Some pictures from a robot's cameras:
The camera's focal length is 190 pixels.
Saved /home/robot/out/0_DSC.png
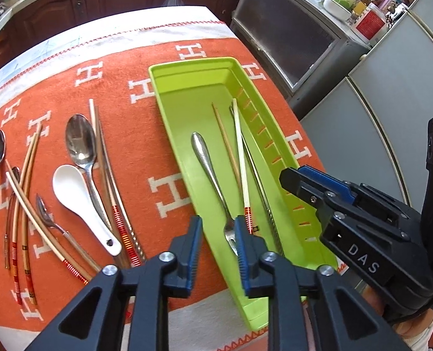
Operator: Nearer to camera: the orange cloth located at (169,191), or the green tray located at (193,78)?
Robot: orange cloth
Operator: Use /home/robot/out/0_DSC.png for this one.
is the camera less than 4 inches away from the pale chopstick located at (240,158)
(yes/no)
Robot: No
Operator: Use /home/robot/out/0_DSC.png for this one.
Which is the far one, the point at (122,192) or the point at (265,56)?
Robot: point at (265,56)
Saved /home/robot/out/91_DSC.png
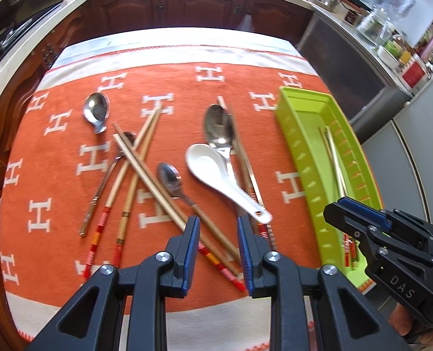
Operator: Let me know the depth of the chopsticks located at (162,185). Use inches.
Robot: 8.2
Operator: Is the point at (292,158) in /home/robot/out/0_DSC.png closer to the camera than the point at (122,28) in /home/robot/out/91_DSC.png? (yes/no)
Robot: Yes
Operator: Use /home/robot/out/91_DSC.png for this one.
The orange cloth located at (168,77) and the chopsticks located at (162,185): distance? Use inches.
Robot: 7.6
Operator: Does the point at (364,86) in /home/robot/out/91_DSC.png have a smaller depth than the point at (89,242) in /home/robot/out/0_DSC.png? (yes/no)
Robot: No
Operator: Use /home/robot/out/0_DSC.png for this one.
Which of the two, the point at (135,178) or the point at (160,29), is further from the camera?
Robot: point at (160,29)
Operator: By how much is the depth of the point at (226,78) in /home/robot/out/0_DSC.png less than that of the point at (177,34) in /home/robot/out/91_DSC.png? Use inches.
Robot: 4.3
